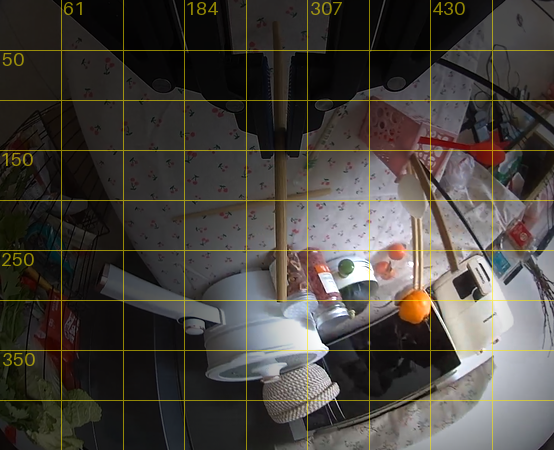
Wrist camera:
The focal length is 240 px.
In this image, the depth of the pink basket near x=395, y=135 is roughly 230 millimetres.
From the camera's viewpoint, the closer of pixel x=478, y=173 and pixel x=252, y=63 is pixel x=252, y=63.
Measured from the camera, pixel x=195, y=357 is 538 millimetres away.
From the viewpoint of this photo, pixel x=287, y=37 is 185 millimetres away.
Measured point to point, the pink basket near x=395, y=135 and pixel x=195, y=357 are 658 millimetres apart.
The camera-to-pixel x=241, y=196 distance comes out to 325 millimetres.
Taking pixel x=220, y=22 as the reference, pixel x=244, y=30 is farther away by 129 millimetres.
